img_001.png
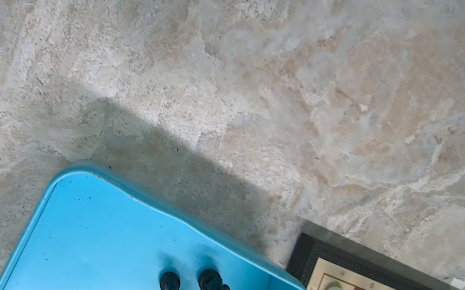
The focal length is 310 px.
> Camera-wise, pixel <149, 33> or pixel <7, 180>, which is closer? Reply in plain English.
Going with pixel <7, 180>.
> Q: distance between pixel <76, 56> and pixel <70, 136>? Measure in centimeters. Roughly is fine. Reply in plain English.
Around 5 cm, point to point.
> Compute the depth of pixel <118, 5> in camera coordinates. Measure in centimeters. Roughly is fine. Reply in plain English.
Roughly 22 cm.
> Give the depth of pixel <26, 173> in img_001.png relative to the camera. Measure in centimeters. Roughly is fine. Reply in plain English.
The camera is 19 cm from pixel <26, 173> in img_001.png.
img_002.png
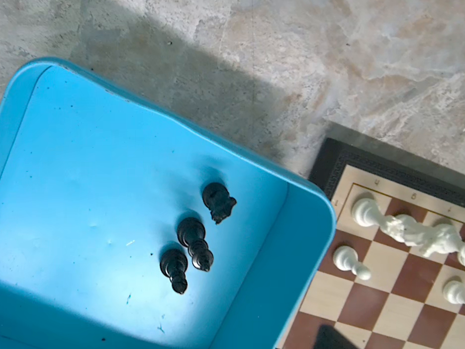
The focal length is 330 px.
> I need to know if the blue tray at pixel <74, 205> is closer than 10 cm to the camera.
no
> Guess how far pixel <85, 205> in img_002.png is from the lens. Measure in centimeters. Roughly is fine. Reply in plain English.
That's 21 cm.
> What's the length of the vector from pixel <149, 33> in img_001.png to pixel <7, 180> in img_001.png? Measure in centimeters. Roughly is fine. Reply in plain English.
Around 14 cm, point to point.
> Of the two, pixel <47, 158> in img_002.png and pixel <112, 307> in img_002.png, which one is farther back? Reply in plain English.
It's pixel <112, 307> in img_002.png.
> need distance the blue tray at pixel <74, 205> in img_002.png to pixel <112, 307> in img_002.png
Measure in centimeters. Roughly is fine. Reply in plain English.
Close to 8 cm.
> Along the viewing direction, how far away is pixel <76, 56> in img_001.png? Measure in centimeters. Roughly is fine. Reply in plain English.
About 20 cm from the camera.
